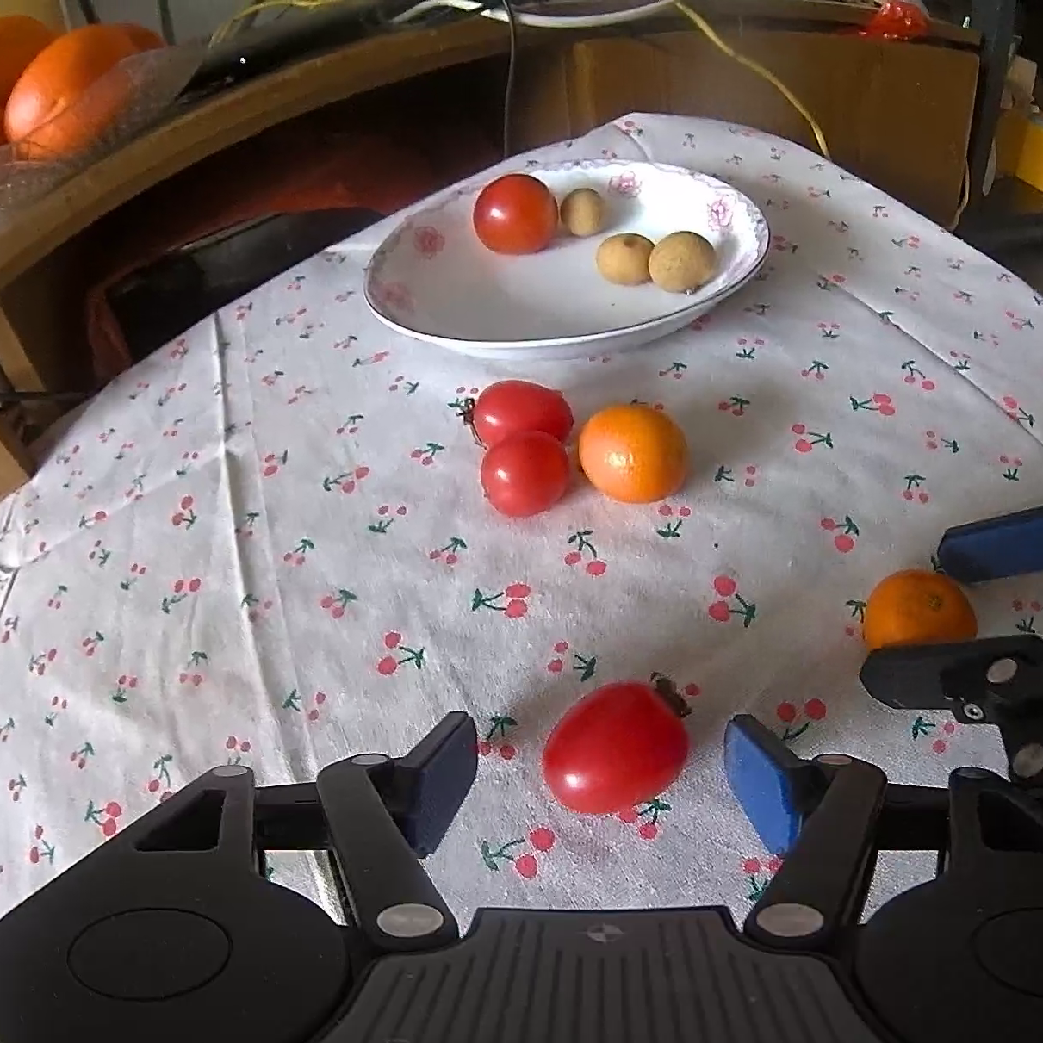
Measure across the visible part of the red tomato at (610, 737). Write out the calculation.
Physical size ≈ 2.8 cm
Edges: (584, 696), (650, 799)
Size in the image = √((650 − 584)² + (799 − 696)²) = 122 px
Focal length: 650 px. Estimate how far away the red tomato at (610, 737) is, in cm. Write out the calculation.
Depth = focal length × physical size ÷ size in the image = 650 × 2.8 ÷ 122 = 14.9 cm
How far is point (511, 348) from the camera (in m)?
0.214
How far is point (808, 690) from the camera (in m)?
0.171
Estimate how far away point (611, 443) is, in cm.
19.2
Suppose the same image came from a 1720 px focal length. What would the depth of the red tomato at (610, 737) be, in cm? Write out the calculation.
Depth = focal length × physical size ÷ size in the image = 1720 × 2.8 ÷ 122 = 39.5 cm
